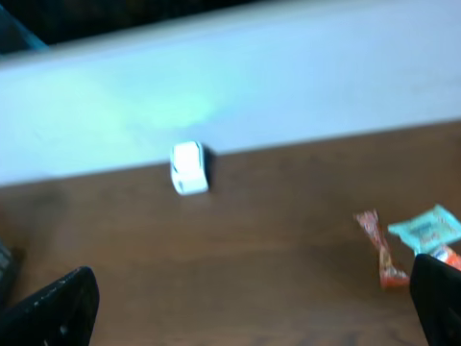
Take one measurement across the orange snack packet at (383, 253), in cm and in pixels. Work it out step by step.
Physical size ≈ 16.9 cm
Opposite edges: (368, 212), (396, 286)
Size in the image = √((396 - 368)² + (286 - 212)²) = 79 px
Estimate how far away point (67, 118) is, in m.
0.867
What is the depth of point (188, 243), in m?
0.744
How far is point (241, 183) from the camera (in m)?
0.851
